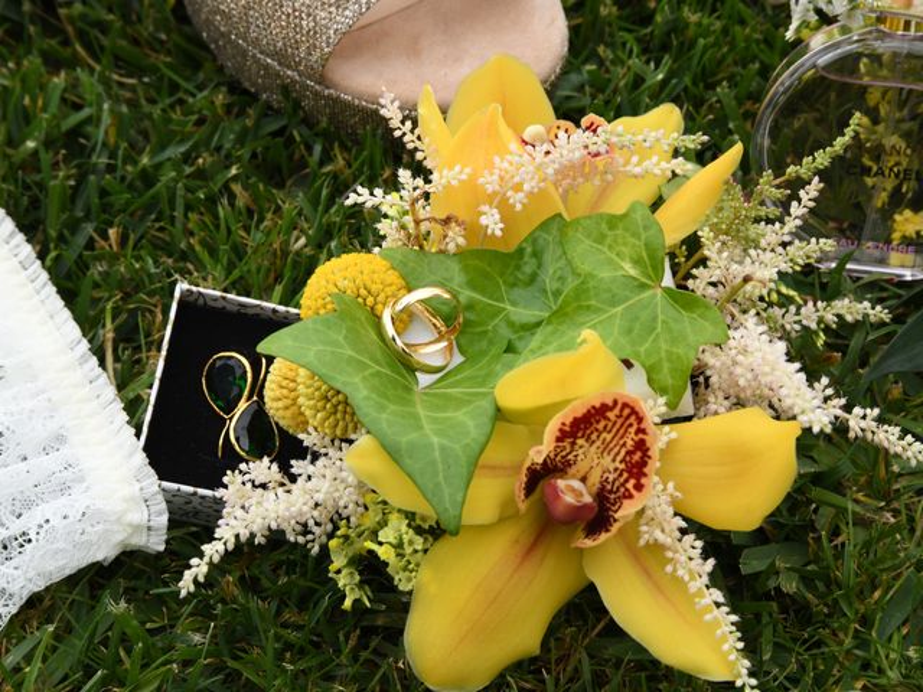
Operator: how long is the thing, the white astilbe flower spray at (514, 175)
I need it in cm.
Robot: It measures roughly 9.4 centimeters.
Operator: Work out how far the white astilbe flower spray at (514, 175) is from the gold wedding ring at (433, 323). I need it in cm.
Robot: That's roughly 4.2 centimeters.
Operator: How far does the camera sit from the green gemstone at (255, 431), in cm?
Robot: 54.2 centimeters.
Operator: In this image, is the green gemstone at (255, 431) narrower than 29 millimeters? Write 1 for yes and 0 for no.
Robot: 1
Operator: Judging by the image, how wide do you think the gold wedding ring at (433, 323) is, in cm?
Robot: Something like 2.1 centimeters.
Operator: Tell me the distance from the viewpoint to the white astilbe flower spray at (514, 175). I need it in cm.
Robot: Roughly 48.2 centimeters.
